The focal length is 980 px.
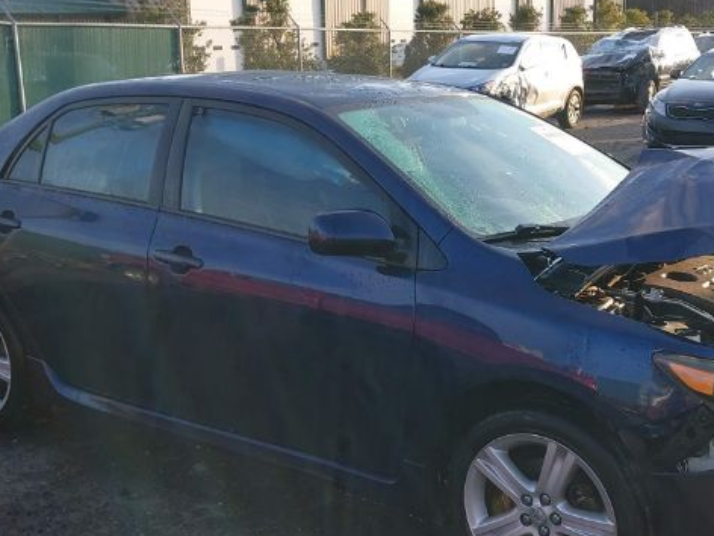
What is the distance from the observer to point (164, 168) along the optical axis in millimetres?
4077

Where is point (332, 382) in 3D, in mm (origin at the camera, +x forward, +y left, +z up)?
(3472, 86, -402)

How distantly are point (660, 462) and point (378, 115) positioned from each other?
1766mm

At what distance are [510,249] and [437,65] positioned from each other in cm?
1395

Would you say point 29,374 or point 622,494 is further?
point 29,374

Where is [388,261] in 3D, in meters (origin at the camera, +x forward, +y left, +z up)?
(3.34, -0.11, 0.02)

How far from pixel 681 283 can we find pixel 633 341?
599 millimetres

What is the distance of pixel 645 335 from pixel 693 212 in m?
0.46

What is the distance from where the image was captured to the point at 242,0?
119 feet

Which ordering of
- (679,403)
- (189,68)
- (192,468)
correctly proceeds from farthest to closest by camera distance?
(189,68) > (192,468) > (679,403)

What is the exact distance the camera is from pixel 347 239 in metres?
3.23

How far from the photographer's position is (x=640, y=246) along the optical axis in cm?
301

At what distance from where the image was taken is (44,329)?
4420 mm

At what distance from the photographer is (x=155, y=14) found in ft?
92.5

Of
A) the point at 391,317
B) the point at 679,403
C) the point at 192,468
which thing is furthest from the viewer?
the point at 192,468

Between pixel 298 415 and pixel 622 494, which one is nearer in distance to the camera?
pixel 622 494

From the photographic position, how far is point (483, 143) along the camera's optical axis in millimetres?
4061

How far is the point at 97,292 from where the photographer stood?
4.16 meters

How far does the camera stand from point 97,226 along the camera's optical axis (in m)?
4.19

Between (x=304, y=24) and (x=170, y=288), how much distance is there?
36.7 m

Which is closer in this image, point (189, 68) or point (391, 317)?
point (391, 317)

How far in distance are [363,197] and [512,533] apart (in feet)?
4.12

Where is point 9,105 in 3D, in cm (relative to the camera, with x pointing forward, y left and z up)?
(1592, 540, 253)
